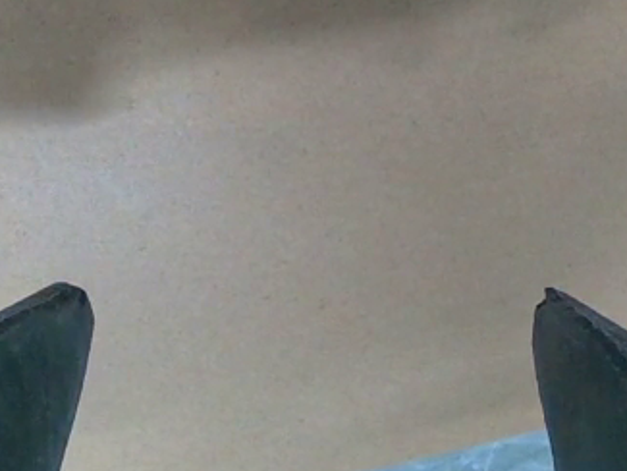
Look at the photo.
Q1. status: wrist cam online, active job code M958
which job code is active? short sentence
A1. The active job code is M958.

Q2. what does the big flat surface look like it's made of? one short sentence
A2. It looks like brown paper or cardboard.

Q3. How far is the point at (394, 64) from where the picture was taken, in cm? A rough figure will do.
A3. 19 cm

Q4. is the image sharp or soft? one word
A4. Soft

Q5. Pick the farther one: the point at (105, 184) or the point at (388, 423).
A5. The point at (388, 423)

Q6. Which is at a greater distance from the camera, the point at (566, 448) or the point at (147, 16)?
A6. The point at (147, 16)

Q7. What's the camera's distance to the point at (438, 197), in cm? A rough figure will do.
A7. 22 cm

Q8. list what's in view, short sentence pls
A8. Two dark gripper fingers, a plain tan surface and a bit of light blue material at the bottom edge.

